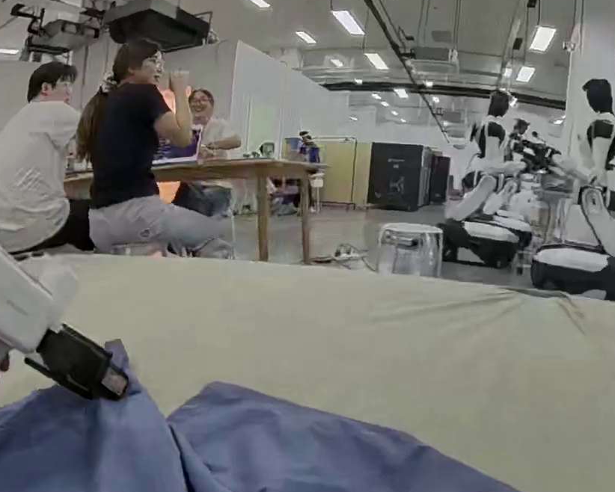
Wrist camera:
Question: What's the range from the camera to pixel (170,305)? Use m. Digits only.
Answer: 0.70

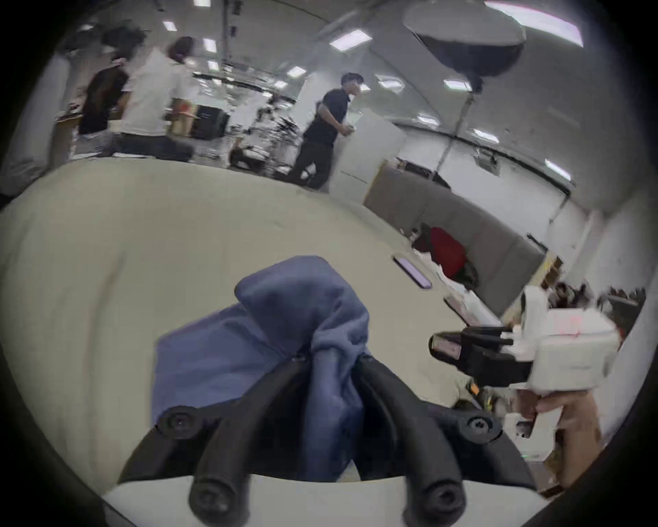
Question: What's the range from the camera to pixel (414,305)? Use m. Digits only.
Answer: 0.45

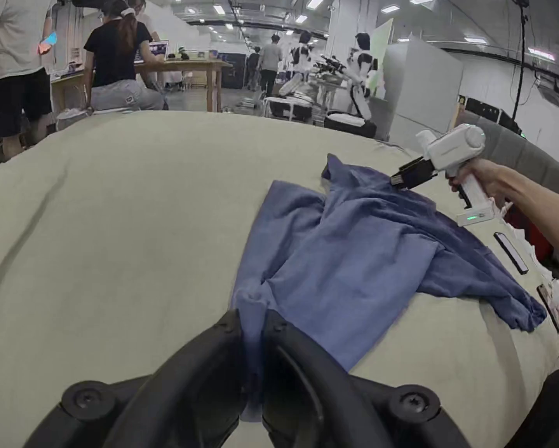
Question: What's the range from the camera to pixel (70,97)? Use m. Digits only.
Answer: 1.23

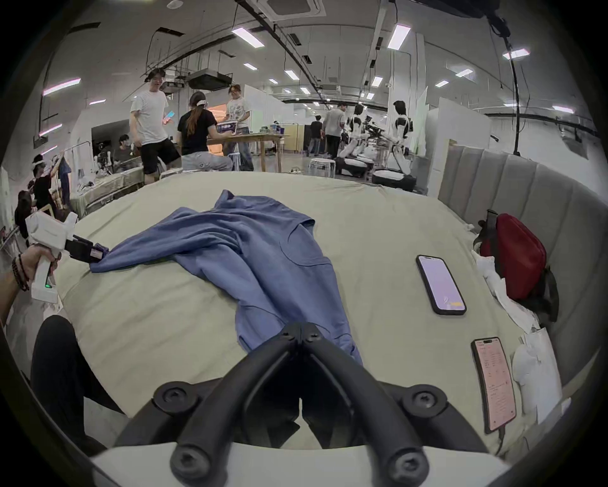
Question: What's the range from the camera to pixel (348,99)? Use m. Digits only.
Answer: 5.92

